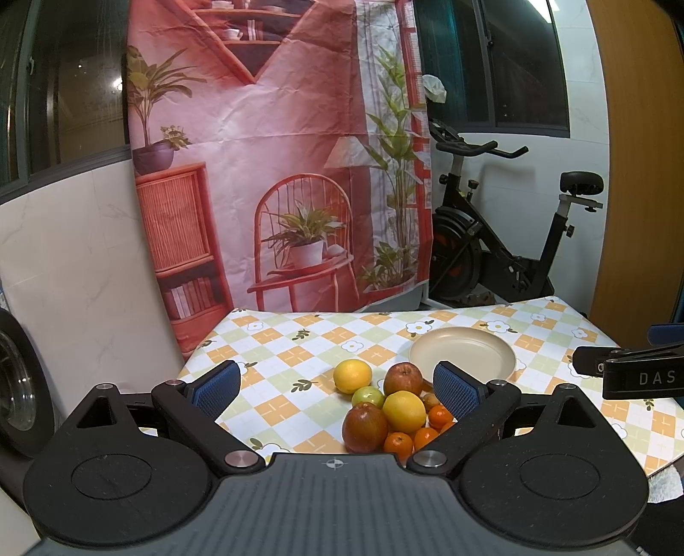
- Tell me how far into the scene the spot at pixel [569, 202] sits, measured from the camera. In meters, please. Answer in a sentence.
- Seen from the camera, the spot at pixel [569, 202] lies at a depth of 1.011 m.
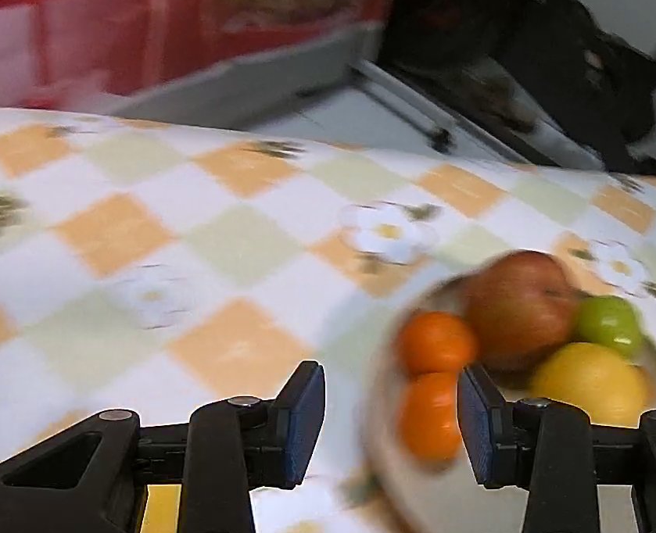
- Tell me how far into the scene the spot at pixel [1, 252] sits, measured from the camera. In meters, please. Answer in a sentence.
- Seen from the camera, the spot at pixel [1, 252] lies at a depth of 0.301 m.
